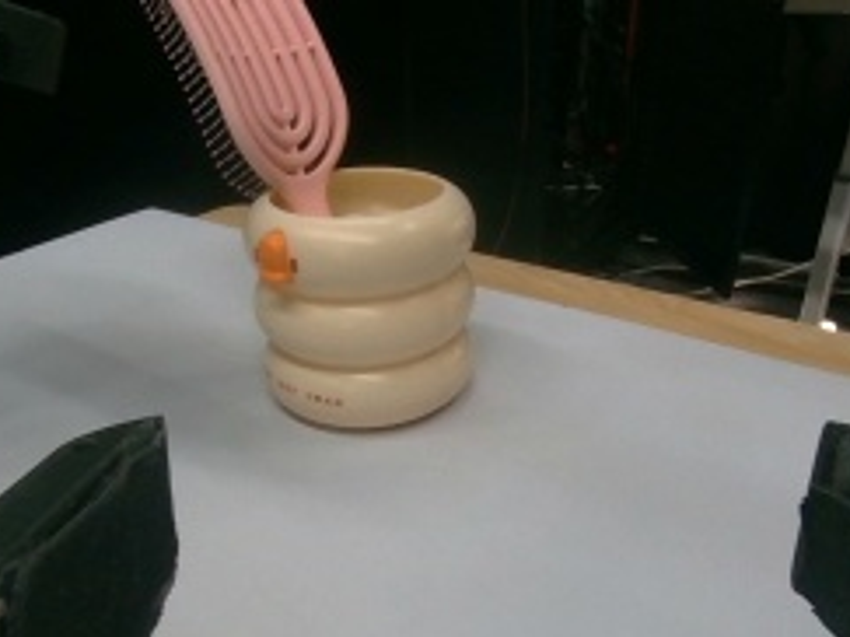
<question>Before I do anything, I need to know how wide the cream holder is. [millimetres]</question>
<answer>about 94 mm</answer>
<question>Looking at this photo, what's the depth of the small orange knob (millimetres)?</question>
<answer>about 305 mm</answer>
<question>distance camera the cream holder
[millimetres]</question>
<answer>about 310 mm</answer>
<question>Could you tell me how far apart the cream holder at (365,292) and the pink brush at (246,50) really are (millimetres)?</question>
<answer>about 115 mm</answer>
